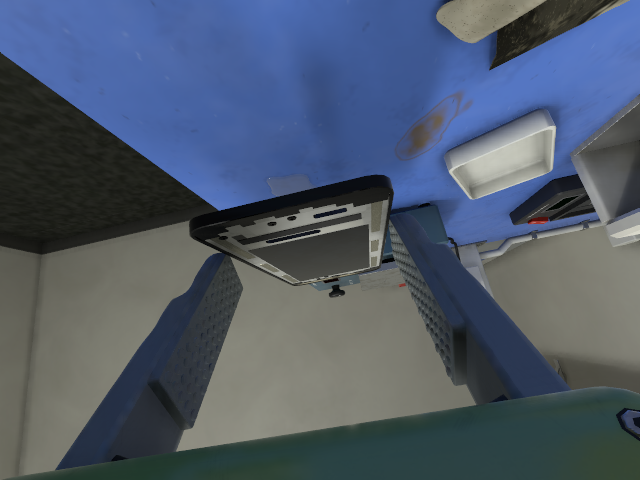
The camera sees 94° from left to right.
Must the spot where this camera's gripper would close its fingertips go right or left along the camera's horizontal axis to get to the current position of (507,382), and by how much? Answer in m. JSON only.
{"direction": "right", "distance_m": 0.039}

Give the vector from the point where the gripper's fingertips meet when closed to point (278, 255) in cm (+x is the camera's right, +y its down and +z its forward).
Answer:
(-1.8, 0.4, 1.0)

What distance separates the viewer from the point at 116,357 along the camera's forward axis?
173.3 centimetres

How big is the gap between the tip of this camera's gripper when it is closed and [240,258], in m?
0.036

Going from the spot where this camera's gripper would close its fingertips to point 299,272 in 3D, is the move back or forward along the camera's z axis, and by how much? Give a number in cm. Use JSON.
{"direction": "forward", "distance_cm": 6.1}

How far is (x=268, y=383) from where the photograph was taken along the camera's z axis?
1564 mm

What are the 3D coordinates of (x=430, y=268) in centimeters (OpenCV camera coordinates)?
(3.4, 0.9, 9.3)

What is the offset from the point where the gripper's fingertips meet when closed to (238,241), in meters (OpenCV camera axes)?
(-0.030, -0.004, -0.022)

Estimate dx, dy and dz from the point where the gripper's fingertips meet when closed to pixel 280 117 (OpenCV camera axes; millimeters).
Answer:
(-22, -84, 47)

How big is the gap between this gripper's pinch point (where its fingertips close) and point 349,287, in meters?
1.516

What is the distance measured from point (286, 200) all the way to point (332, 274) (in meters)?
0.146

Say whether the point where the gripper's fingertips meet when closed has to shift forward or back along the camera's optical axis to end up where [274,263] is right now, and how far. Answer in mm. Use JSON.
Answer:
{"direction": "forward", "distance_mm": 25}

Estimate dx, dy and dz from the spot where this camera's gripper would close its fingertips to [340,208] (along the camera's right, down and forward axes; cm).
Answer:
(1.2, -1.6, -3.6)

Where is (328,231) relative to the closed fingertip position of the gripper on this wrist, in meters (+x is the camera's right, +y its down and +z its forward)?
(0.008, -0.008, -0.013)

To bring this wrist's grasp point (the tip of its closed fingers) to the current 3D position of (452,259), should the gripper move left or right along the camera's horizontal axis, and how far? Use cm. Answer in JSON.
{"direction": "right", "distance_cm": 4.5}

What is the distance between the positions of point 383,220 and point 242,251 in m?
0.066

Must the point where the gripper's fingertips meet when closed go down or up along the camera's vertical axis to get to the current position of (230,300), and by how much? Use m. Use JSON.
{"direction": "down", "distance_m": 0.022}

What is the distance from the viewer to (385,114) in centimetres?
20.8

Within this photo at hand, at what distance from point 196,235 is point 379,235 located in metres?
0.088

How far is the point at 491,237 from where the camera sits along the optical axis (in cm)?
66.6
